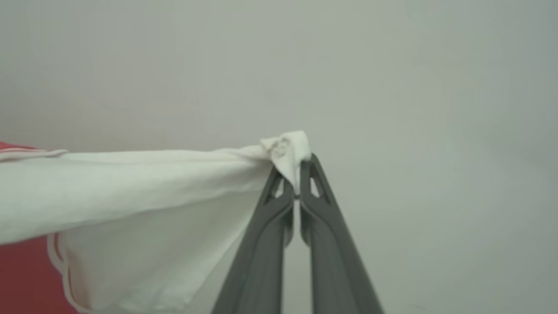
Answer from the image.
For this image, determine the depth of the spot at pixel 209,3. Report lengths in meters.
0.336 meters.
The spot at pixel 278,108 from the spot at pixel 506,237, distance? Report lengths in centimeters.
41.8 centimeters
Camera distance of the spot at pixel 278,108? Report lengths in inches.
That's 14.7 inches.
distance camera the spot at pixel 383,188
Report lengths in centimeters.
About 40.8 centimeters.
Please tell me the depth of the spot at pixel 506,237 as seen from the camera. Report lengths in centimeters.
Looks like 43.5 centimeters.
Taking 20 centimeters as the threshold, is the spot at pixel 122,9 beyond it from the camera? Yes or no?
Yes.
